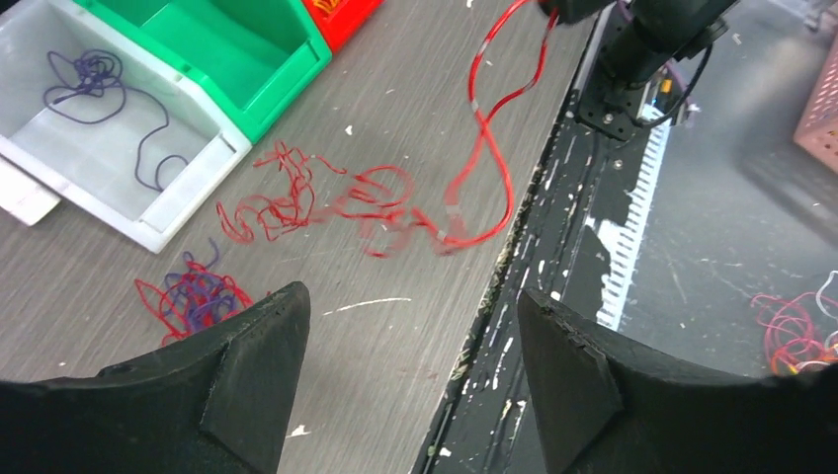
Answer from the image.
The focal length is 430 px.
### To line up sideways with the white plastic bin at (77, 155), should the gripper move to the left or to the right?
Left

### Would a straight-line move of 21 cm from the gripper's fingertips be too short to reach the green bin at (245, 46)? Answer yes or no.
Yes

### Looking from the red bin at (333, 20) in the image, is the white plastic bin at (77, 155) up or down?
Down

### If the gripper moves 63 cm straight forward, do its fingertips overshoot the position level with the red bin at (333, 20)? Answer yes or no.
Yes

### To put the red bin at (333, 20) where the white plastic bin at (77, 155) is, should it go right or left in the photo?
Left

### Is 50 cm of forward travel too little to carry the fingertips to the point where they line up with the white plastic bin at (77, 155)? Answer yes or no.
No

